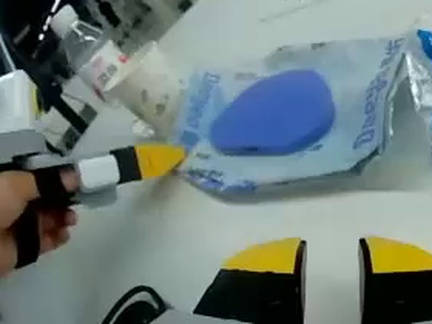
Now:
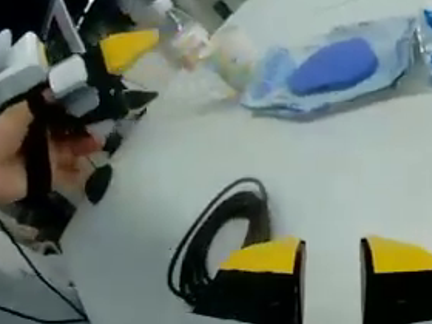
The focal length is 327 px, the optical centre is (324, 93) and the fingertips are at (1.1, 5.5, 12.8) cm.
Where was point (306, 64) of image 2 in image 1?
[236, 103]
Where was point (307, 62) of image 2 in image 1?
[239, 101]
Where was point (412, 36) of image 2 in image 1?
[394, 72]
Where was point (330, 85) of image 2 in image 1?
[263, 149]
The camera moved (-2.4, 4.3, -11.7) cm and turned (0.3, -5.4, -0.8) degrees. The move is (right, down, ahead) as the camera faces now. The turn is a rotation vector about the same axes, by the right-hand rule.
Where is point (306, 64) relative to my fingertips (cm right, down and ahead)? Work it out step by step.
Match in image 1: (236, 103)
Lens distortion: small
Corrected for the turn = (236, 103) rotated by (-0.3, 5.4, 0.8) degrees = (268, 104)
Parallax in y = 104 - 64 = 40 px
Pixels from centre = 104 - 93 = 11 px
Depth = (focal length · move down - pixels from centre · move ahead) / parallax = (327 · 4.3 - 11 · (-11.7)) / 40 = (1406.1 - (-128.7)) / 40 = 1534.8 / 40 = 38.4 cm
Right of the camera = (x - centre x) · depth / focal length = (306 - 324) · 38.4 / 327 = -2.1 cm
Down from the camera = (y - centre y) · depth / focal length = (64 - 93) · 38.4 / 327 = -3.4 cm
Offset = (right, down, depth) - fingertips = (-2.1, -3.4, 38.4) - (1.1, 5.5, 12.8) = (-3.2, -8.9, 25.6) cm
Is that point where the fingertips would close? no
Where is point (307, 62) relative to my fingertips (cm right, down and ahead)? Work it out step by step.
Match in image 1: (239, 101)
Lens distortion: small
Corrected for the turn = (239, 101) rotated by (-0.3, 5.4, 0.8) degrees = (271, 102)
Parallax in y = 102 - 62 = 40 px
Pixels from centre = 102 - 93 = 9 px
Depth = (focal length · move down - pixels from centre · move ahead) / parallax = (327 · 4.3 - 9 · (-11.7)) / 40 = (1406.1 - (-105.3)) / 40 = 1511.4 / 40 = 37.8 cm
Right of the camera = (x - centre x) · depth / focal length = (307 - 324) · 37.8 / 327 = -2.0 cm
Down from the camera = (y - centre y) · depth / focal length = (62 - 93) · 37.8 / 327 = -3.6 cm
Offset = (right, down, depth) - fingertips = (-2.0, -3.6, 37.8) - (1.1, 5.5, 12.8) = (-3.1, -9.1, 25.0) cm
Is that point where the fingertips would close? no
